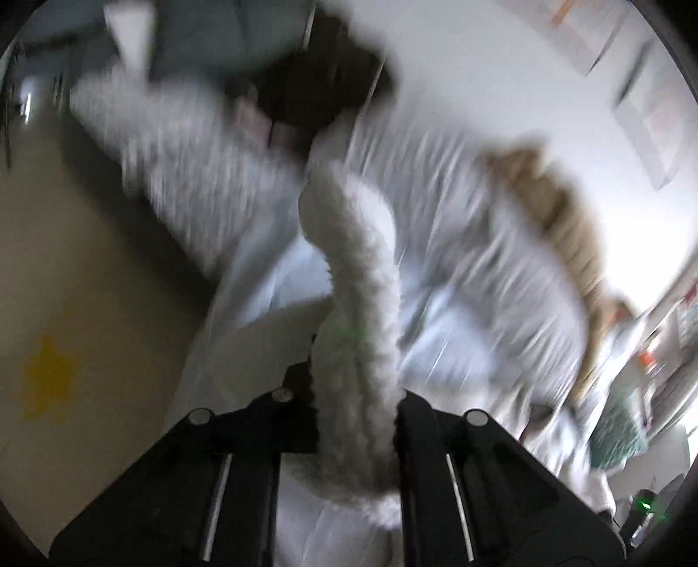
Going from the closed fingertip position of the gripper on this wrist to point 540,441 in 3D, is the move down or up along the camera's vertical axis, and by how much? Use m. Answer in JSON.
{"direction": "down", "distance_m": 0.307}

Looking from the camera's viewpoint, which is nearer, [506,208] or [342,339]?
[342,339]

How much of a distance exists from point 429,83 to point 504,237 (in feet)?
2.027

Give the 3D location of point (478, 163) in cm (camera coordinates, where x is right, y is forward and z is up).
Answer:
(30.9, 50.3, 26.1)

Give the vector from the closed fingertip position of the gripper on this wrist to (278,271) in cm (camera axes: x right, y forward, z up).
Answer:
(-7.4, 18.0, 4.5)

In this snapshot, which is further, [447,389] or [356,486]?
[447,389]

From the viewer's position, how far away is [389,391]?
0.256ft

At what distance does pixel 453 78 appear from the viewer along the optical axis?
25.17 inches

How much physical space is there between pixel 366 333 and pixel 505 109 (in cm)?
95.6

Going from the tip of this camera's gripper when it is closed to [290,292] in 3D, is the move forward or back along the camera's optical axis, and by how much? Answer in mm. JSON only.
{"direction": "forward", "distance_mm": 181}

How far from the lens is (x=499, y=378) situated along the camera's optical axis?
470mm

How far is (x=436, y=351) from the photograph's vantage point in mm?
364

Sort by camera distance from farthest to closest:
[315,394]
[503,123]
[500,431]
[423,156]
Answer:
[503,123], [423,156], [315,394], [500,431]

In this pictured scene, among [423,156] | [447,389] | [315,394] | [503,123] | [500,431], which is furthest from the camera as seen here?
[503,123]

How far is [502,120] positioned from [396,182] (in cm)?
59.3

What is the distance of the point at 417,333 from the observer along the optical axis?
0.358 m

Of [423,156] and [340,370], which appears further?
[423,156]

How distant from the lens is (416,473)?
4.9cm

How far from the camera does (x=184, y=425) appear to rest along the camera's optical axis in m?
0.063

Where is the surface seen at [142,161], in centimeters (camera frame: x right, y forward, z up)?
(-40.7, 39.8, 24.4)

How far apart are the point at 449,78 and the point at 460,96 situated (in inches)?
2.86

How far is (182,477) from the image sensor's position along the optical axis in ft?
0.146

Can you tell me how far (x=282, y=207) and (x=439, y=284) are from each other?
0.291 metres

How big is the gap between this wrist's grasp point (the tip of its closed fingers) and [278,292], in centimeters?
18.9

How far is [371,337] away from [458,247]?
15.93 inches

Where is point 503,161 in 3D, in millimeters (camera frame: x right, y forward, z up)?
(378, 495, 277)

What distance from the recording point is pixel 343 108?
54.4cm
